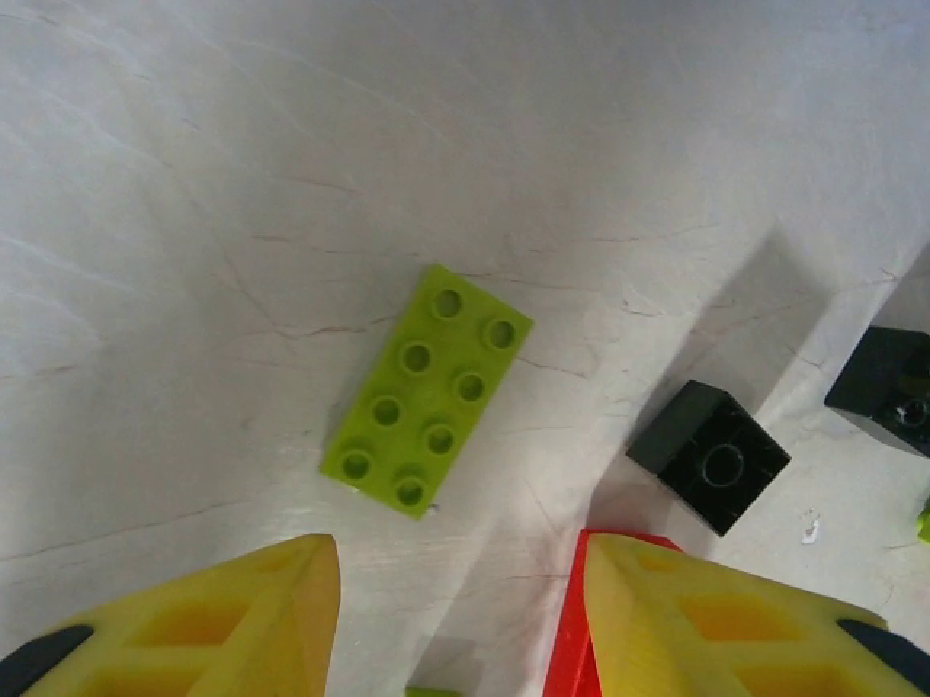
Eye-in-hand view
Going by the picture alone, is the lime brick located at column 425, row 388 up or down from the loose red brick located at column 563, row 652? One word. up
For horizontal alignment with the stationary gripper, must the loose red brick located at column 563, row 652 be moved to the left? yes
